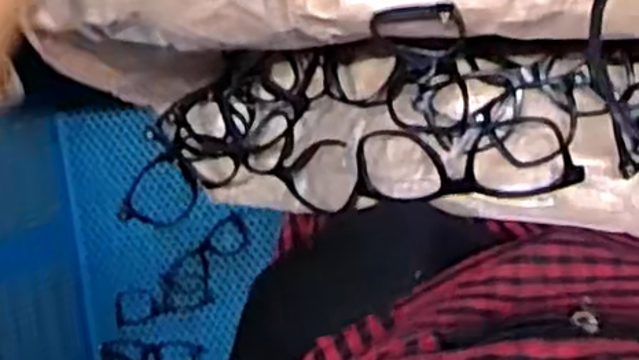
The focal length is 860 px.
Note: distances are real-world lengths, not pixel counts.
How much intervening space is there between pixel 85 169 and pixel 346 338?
866mm

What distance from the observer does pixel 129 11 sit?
1.447 ft

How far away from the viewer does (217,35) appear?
45.5cm

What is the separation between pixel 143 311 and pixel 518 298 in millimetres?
936

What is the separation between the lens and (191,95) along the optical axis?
642 millimetres

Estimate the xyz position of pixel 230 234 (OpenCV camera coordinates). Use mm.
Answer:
(-115, 70, 1203)

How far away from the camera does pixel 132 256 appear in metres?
1.24

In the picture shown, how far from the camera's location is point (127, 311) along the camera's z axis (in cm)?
124.3

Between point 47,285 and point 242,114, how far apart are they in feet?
1.88

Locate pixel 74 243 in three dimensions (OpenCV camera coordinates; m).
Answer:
(-0.319, 0.081, 1.223)

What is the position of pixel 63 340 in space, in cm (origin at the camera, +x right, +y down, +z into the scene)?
(-30.7, 19.3, 114.3)

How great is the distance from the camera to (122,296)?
1242 millimetres

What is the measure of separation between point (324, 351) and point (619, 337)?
15.5 centimetres

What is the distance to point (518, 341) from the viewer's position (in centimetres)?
32.1

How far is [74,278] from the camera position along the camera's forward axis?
1.23m

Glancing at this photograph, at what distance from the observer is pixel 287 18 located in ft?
1.42
